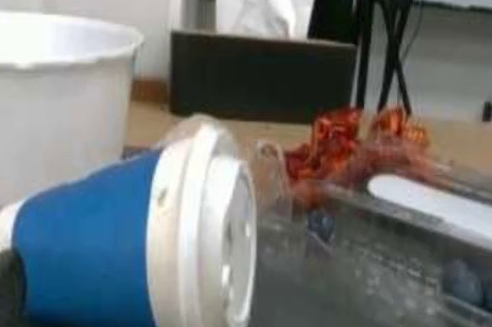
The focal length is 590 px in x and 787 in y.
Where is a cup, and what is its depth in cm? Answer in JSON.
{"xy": [134, 252], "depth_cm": 25.8}
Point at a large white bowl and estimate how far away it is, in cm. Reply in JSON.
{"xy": [0, 106], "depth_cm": 40.2}
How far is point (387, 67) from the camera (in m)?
2.200
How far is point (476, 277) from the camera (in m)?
0.356
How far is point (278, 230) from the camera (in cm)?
38.1
